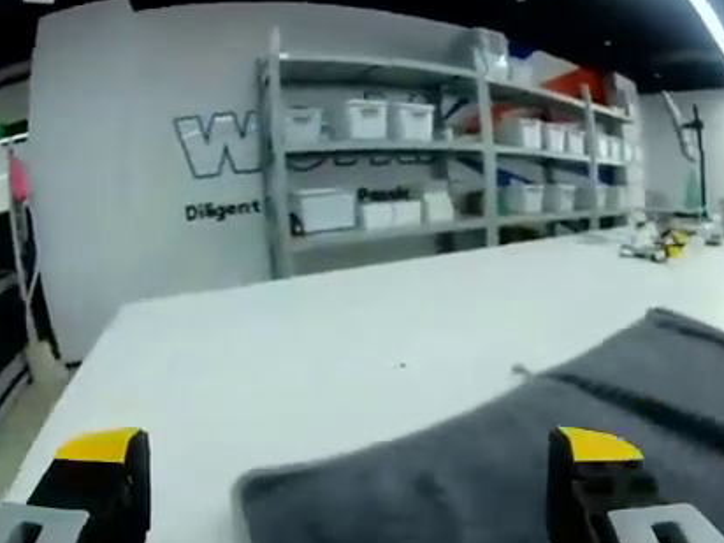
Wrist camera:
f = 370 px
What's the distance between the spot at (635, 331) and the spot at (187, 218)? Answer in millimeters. Around 2518 mm, point to point.
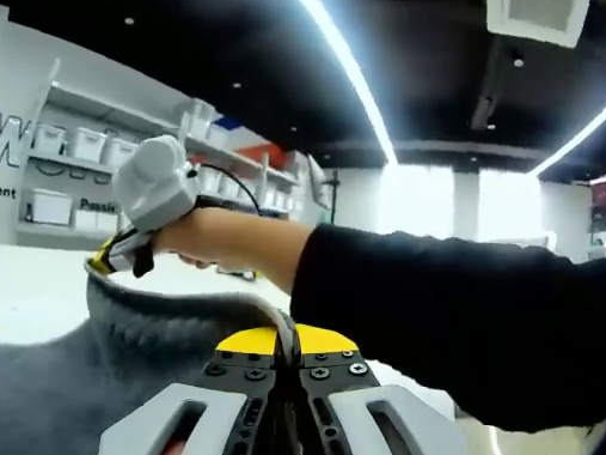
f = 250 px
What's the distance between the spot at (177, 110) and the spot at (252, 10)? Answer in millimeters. Around 1476 mm, point to point.
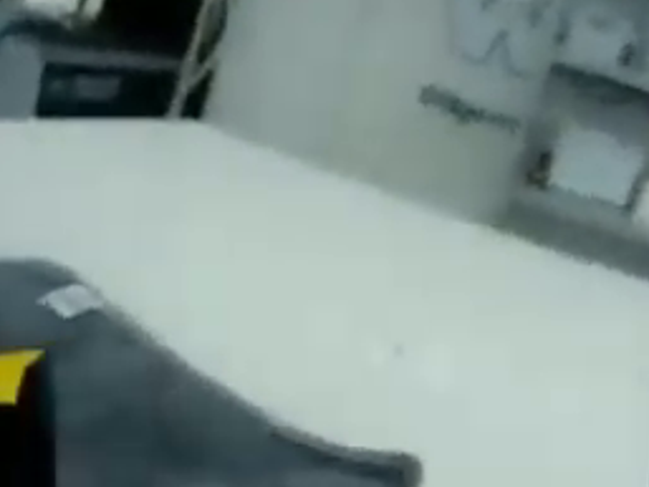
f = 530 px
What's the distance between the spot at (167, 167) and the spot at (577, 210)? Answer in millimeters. Around 1736 mm, point to point.
